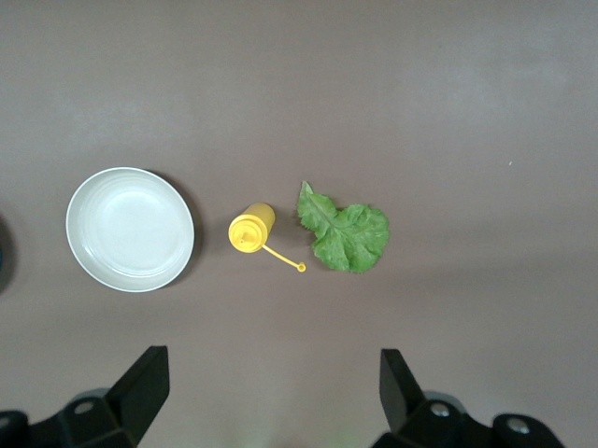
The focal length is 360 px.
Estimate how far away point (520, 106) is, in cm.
54.1
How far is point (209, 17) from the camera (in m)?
0.52
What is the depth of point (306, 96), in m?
0.54
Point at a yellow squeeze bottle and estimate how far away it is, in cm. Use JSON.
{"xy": [249, 229], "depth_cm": 42.5}
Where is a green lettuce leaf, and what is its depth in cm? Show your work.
Pixel: (351, 233)
Edges: (301, 218), (382, 249)
Apparent span = √((382 − 301)² + (249 − 218)²) = 87 px
True span ≈ 13.8 cm
Depth = focal length × true span ÷ apparent span = 360 × 13.8 ÷ 87 = 57.1 cm
